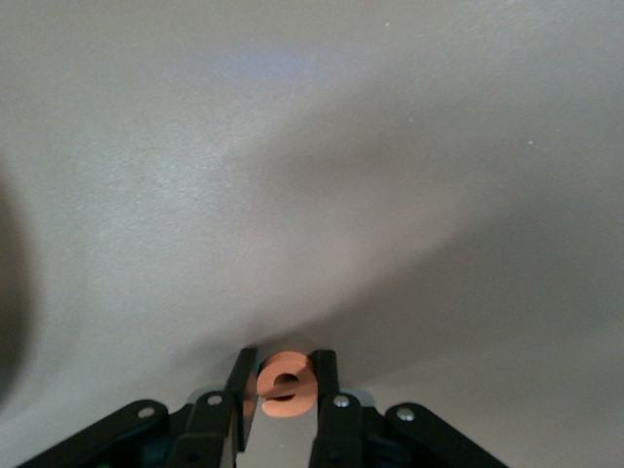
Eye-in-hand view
Less than 30 centimetres between the lens and pixel [419, 321]? Answer in JSON.
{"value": true}
Less than 30 centimetres between the lens and pixel [603, 128]? Answer in JSON.
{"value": true}
Less than 37 centimetres between the lens and pixel [251, 312]? Answer in JSON.
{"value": true}
Less than 4 centimetres between the lens and pixel [449, 453]? Answer in JSON.
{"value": false}
Less than 8.8 centimetres between the lens and pixel [524, 396]? Answer in JSON.
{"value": false}
Less than 9.7 centimetres between the lens and pixel [242, 197]? Answer in JSON.
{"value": false}
What is the distance between the camera and pixel [441, 65]? I need it in centimetres. Answer in JSON.
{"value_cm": 13.4}
